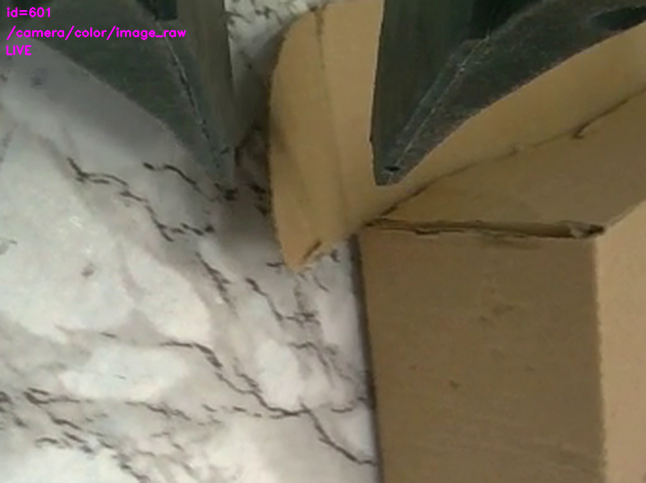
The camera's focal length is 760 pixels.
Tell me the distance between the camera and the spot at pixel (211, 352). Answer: 166 mm.
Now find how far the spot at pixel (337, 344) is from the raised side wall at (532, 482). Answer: 58 mm.
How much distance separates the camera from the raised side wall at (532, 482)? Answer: 182 mm.
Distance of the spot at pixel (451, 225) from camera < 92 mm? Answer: No.
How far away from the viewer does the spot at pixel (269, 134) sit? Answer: 174 mm.
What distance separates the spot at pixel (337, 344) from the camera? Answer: 200 mm.
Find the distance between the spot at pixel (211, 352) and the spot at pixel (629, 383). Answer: 97 mm.
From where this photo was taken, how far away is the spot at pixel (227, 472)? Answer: 170 mm.
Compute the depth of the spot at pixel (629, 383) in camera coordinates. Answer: 179 mm.
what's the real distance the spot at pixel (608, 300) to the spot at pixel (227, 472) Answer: 92 mm.
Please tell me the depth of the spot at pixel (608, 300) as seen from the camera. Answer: 166 mm.
